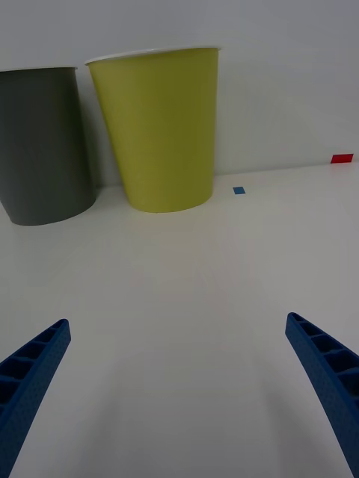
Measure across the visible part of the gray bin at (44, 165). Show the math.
True size: about 23.2 cm
Edge pixels: (39, 69), (49, 222)
Apparent size = sqrt((49 - 39)^2 + (222 - 69)^2) = 153 px
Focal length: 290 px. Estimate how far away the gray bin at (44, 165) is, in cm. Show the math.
Distance = focal length * true size / apparent size = 290 * 23.2 / 153 = 44.0 cm
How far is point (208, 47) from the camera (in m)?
0.391
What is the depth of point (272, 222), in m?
0.422
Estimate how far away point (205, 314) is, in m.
0.275
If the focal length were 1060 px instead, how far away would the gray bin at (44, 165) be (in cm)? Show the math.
Distance = focal length * true size / apparent size = 1060 * 23.2 / 153 = 160.7 cm
